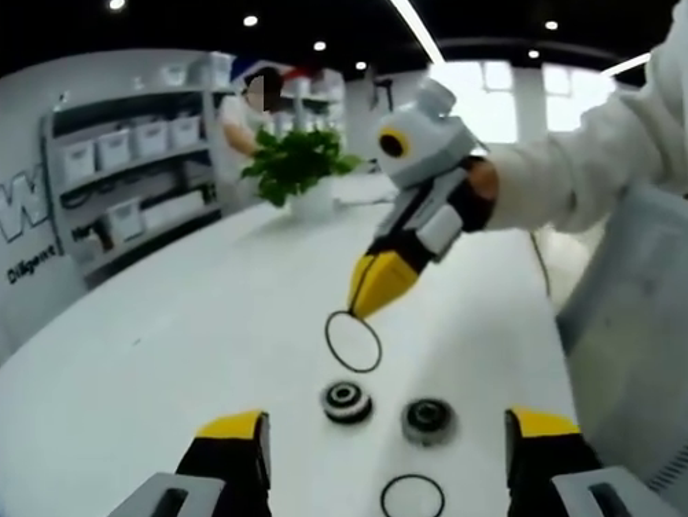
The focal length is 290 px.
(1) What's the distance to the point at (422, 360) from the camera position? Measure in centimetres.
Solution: 27.6cm
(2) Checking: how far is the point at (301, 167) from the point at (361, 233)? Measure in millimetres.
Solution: 277mm
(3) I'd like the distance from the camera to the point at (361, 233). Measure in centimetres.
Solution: 70.1cm
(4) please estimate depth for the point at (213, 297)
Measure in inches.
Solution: 19.6in
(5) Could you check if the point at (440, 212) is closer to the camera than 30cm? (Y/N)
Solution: Y
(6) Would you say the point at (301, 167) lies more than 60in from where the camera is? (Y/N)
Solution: N
